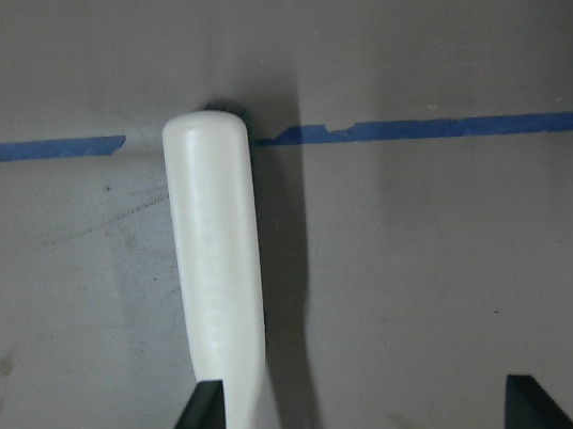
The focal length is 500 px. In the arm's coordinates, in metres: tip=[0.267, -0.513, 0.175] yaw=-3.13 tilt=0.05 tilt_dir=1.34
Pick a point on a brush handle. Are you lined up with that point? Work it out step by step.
Brush handle: pixel (210, 226)
Going straight down, the gripper lands at: (348, 277)
Error right in the picture ~ -0.068 m
Error up in the picture ~ 0.040 m
Picture right, in the arm's axes = (cos(yaw), sin(yaw)) = (cos(-3.13), sin(-3.13)) = (-1.000, -0.012)
Picture up, in the arm's axes = (-sin(yaw), cos(yaw)) = (0.012, -1.000)
Move = error right * picture right + error up * picture up = -0.068 * (-1.000, -0.012) + 0.040 * (0.012, -1.000) = (0.068, -0.039) m
Target = tip + move = (0.267, -0.513) + (0.068, -0.039) = (0.335, -0.552) m
Distance to move = sqrt(0.068**2 + (-0.039)**2) = 0.078 m
Lined up (within 0.02 m)? 0.078 >= 0.02, so no
